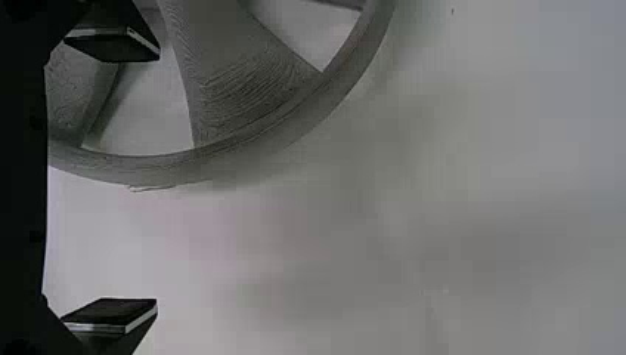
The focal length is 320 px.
[INFO] estimated 3D distance, the spot at pixel column 92, row 188 to the spot at pixel column 315, row 88: 0.172 m
[INFO] the spot at pixel column 152, row 240 vs the spot at pixel column 315, row 88 nearer camera: the spot at pixel column 315, row 88
[INFO] camera distance the spot at pixel column 287, row 255 minus the spot at pixel column 98, row 176: 0.032 m
[INFO] real distance the spot at pixel column 585, row 298 to the spot at pixel column 287, row 255: 0.181 m
[INFO] the spot at pixel column 585, row 298 camera distance: 0.188 m
[INFO] distance camera to the spot at pixel column 92, row 188: 0.220 m
[INFO] depth at the spot at pixel column 532, row 147: 0.196 m
